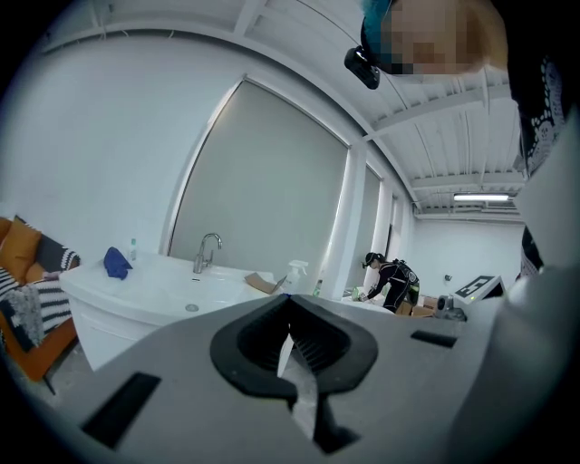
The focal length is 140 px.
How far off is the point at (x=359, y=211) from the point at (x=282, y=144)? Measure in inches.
47.9 in

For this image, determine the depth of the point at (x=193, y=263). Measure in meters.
0.739 m

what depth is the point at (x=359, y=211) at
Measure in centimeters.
162.7 cm

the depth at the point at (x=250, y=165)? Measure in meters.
1.074 m

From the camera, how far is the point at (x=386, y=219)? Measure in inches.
83.6 in

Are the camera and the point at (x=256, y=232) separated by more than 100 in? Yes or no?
No

